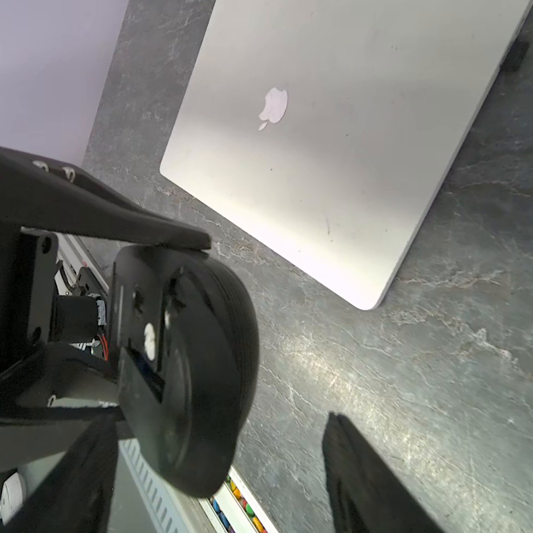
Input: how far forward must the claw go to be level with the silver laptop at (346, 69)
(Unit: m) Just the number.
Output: 0.233
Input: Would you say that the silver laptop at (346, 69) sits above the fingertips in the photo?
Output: yes
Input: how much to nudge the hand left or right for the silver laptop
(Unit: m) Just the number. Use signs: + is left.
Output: -0.096
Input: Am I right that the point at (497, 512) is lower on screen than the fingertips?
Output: yes
